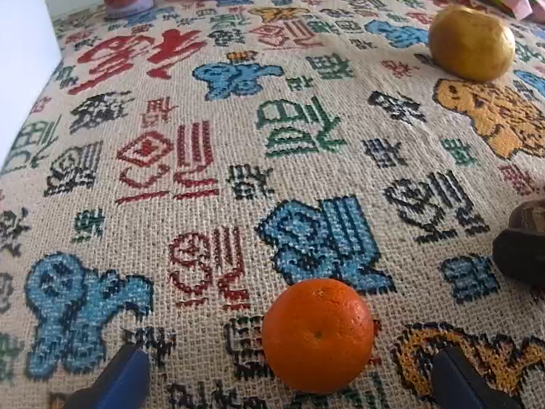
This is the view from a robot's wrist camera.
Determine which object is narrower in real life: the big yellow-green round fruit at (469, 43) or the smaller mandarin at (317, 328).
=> the smaller mandarin
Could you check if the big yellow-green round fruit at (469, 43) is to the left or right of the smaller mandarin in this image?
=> right
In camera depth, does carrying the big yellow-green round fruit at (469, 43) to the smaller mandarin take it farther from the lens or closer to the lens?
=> closer
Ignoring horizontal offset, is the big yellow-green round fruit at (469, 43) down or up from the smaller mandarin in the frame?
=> up
